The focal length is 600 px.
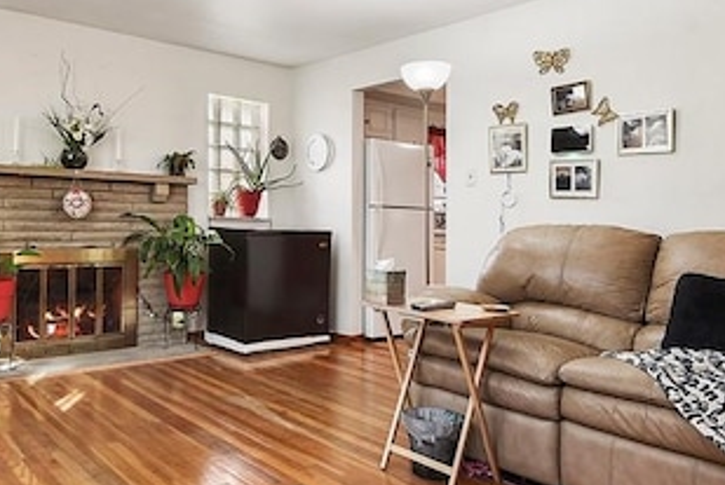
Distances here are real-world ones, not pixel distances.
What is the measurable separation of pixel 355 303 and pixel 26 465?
11.0 feet

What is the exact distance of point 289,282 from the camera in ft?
16.3

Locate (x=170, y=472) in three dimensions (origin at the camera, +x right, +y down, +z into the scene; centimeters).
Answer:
(-83, 97, 250)

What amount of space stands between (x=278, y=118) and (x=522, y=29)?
2.46 m

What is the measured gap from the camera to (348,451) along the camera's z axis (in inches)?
114

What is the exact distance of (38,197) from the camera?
4.15 metres

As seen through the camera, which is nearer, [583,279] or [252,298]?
[583,279]

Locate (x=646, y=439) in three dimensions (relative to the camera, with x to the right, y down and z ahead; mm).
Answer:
(943, 674, 2320)

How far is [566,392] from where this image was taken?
2559 mm

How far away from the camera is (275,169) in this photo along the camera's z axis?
579 cm

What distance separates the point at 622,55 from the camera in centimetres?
380

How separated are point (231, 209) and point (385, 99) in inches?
74.0

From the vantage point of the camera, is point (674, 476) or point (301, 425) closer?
point (674, 476)

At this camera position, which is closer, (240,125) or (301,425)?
(301,425)

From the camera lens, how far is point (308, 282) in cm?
511

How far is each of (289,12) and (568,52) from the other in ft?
6.08

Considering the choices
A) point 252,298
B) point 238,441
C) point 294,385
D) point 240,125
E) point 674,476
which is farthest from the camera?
point 240,125

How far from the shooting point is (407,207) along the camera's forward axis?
18.8 ft

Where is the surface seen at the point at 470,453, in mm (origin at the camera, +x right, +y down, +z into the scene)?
(446, 942, 2881)

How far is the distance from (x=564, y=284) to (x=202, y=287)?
2.90 meters

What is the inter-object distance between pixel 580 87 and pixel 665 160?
2.15ft

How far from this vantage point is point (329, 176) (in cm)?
555

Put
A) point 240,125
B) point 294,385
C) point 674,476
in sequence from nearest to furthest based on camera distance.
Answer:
point 674,476
point 294,385
point 240,125
